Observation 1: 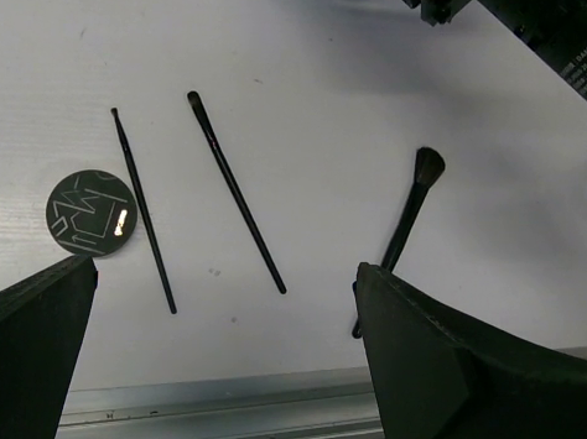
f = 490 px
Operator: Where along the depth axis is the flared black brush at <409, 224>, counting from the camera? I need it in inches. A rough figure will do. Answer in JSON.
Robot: {"result_in": 16}
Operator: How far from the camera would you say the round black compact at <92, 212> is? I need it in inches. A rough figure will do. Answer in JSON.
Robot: {"result_in": 13}
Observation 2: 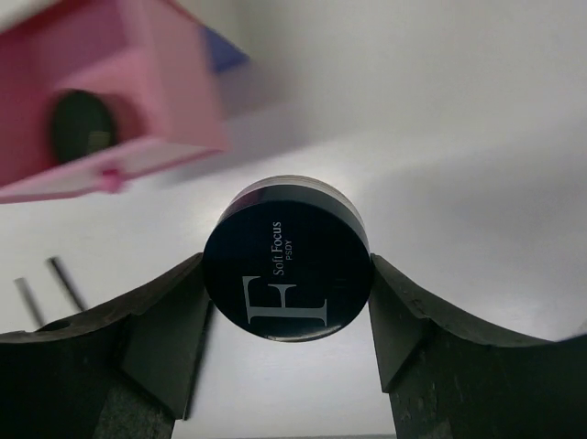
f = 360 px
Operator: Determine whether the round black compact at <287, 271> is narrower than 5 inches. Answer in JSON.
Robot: {"result": true}
